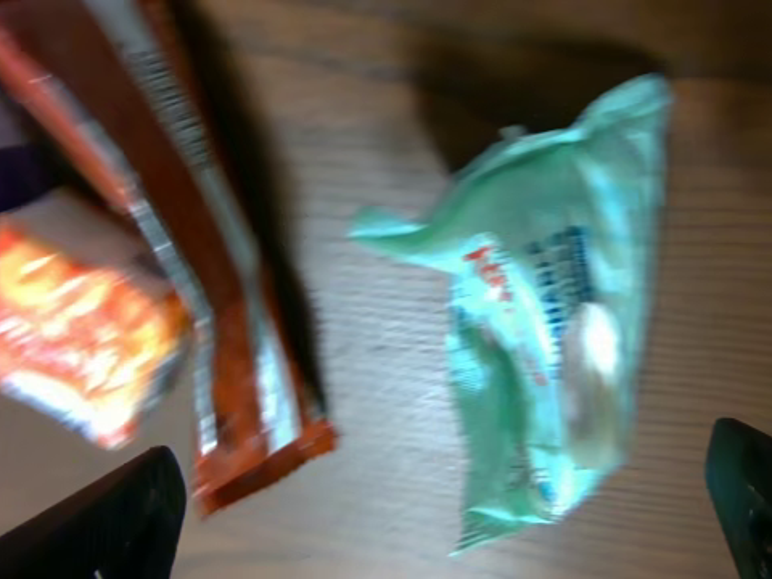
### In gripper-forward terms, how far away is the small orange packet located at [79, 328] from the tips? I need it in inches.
The forward offset of the small orange packet located at [79, 328] from the gripper's fingertips along the tool axis is 2 inches.

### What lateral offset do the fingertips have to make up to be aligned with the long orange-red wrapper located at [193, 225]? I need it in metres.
The sideways correction needed to align the end effector with the long orange-red wrapper located at [193, 225] is 0.06 metres left.

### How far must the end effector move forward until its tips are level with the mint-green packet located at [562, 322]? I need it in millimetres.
In the pointing direction, the distance still to close between the jaws and the mint-green packet located at [562, 322] is 30 millimetres.

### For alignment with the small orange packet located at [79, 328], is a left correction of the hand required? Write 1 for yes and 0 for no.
1

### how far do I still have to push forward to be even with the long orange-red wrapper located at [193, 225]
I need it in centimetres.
The along-axis distance from the fingertips to the long orange-red wrapper located at [193, 225] works out to 5 centimetres.

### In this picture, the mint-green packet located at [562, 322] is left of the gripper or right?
To grasp the mint-green packet located at [562, 322], the jaws have to slide right.

